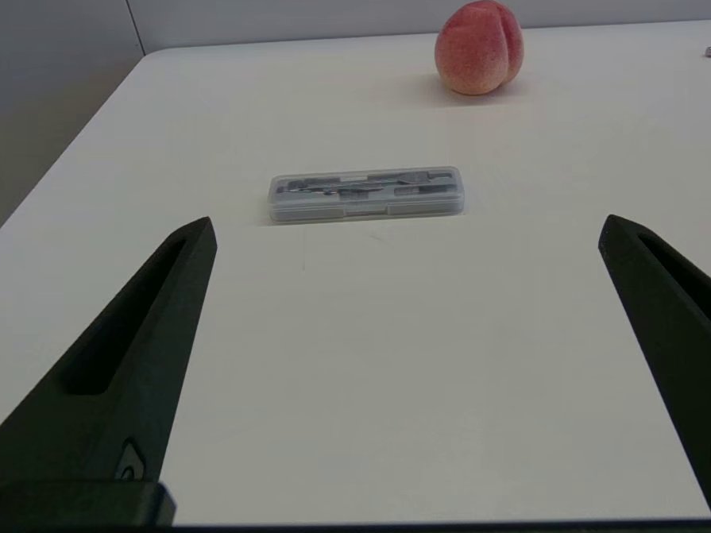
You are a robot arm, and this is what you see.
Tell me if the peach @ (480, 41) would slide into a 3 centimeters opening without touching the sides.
no
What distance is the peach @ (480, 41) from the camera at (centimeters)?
around 42 centimeters
